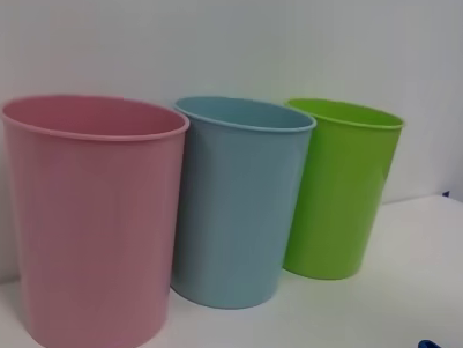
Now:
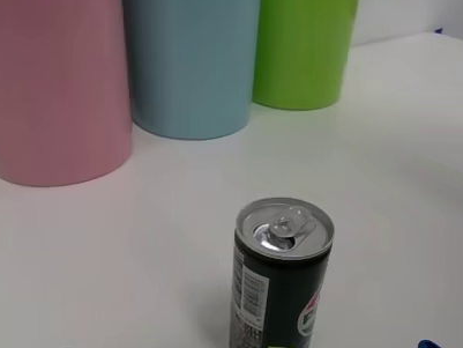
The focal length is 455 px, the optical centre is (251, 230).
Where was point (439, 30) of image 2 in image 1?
[447, 193]
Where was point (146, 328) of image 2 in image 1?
out of view
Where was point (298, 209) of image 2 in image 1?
out of view
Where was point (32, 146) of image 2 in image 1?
[79, 321]
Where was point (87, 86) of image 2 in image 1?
[139, 270]
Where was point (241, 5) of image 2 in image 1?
[284, 198]
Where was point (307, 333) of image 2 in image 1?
out of view
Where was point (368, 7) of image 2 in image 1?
hidden
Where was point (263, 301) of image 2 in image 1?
out of view
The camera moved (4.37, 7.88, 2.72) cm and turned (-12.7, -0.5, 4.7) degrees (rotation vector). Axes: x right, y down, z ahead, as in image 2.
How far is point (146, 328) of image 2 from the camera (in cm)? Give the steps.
Match in image 1: out of view, so can't triangulate
Depth by eye: about 31.0 cm
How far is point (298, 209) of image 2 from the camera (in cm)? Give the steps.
Match in image 1: out of view, so can't triangulate
Depth by eye: about 25.4 cm
